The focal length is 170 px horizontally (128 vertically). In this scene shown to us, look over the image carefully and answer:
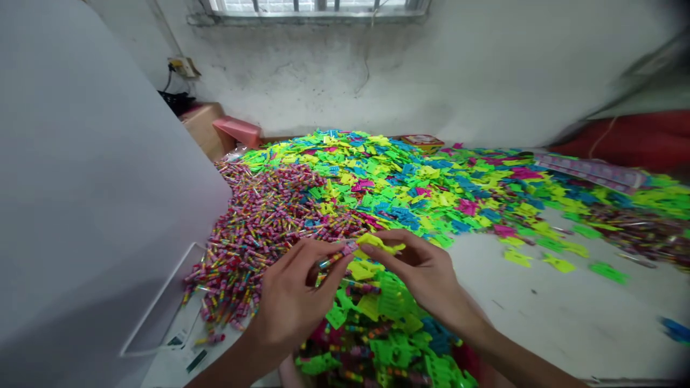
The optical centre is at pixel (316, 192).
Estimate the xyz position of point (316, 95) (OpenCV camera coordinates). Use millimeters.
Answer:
(0, -684, 902)

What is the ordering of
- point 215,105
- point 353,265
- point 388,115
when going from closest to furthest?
point 353,265, point 215,105, point 388,115

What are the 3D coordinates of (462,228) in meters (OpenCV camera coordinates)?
(0.496, 0.161, 0.576)

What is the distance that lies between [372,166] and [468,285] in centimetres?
55.6

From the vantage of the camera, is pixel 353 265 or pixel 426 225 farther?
pixel 426 225

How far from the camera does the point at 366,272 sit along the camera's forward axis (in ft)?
0.920

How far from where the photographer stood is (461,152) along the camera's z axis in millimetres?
1095

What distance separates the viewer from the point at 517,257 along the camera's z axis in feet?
1.635

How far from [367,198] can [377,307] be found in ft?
1.349

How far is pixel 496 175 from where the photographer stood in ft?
2.497

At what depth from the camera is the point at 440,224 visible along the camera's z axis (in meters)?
0.576

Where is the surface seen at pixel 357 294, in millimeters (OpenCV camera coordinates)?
(66, 213, 269)

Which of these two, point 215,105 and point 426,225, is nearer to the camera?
point 426,225

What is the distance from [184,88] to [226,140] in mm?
350

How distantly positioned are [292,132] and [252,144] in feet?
0.925

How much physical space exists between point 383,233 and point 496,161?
3.499ft

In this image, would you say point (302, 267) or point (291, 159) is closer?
point (302, 267)

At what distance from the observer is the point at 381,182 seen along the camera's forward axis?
26.50 inches

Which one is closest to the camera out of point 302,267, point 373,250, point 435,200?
point 302,267

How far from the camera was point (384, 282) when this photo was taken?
26.0 centimetres

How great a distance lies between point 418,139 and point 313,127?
639 mm

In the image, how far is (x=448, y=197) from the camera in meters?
0.641

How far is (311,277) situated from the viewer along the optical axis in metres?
0.203
